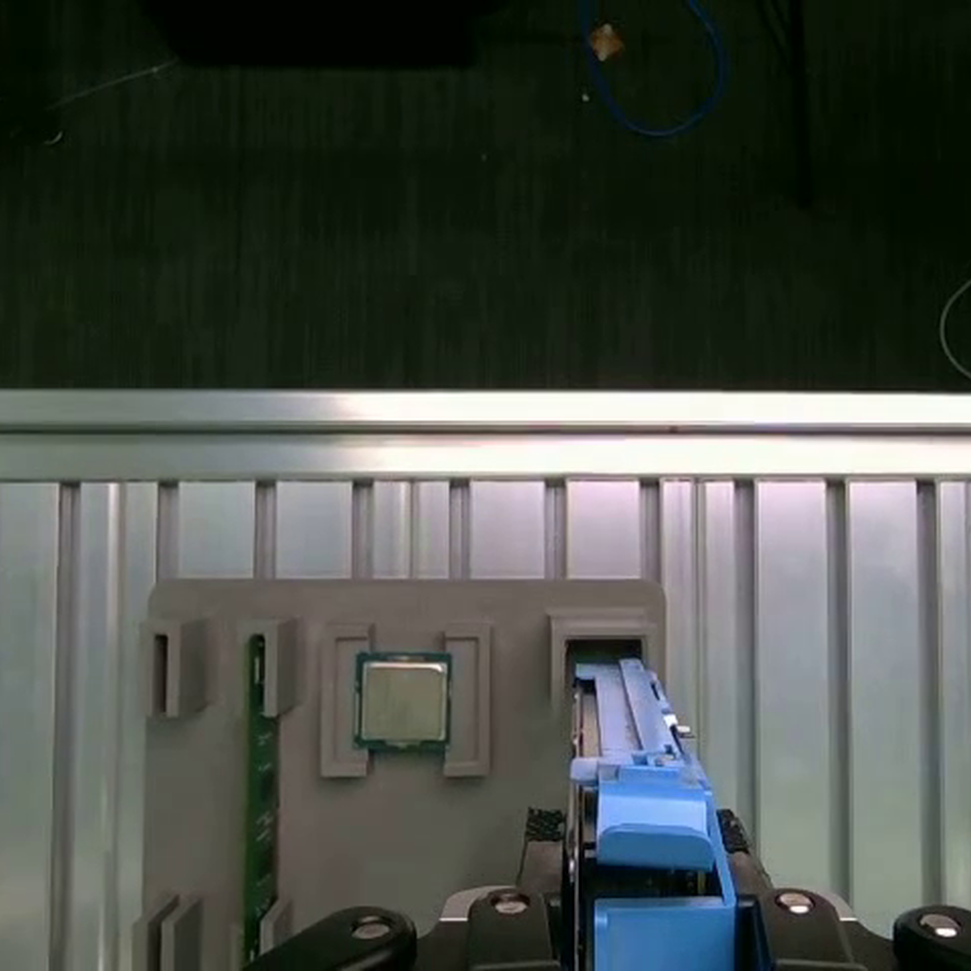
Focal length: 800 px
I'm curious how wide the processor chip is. approximately 3.6 cm
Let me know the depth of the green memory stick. approximately 29.9 cm
